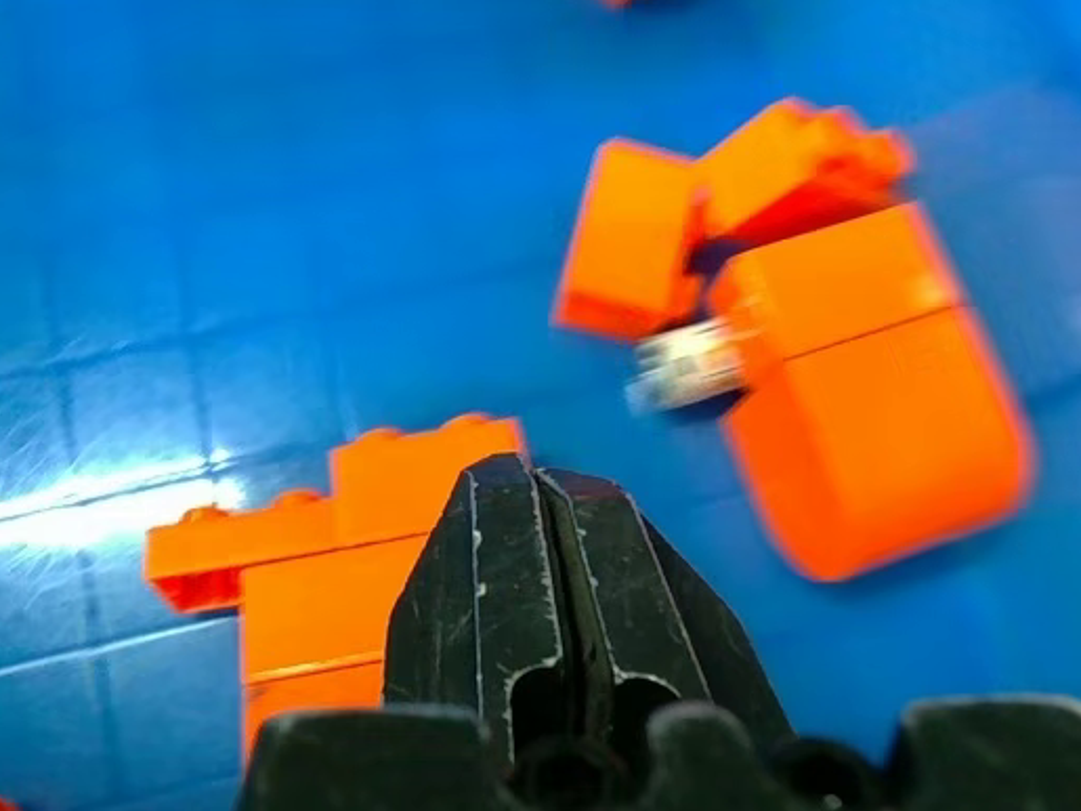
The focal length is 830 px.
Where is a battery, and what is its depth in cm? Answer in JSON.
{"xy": [691, 362], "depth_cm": 13.5}
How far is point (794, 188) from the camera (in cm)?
13.2
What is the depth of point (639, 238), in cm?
14.2
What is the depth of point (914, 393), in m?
0.122
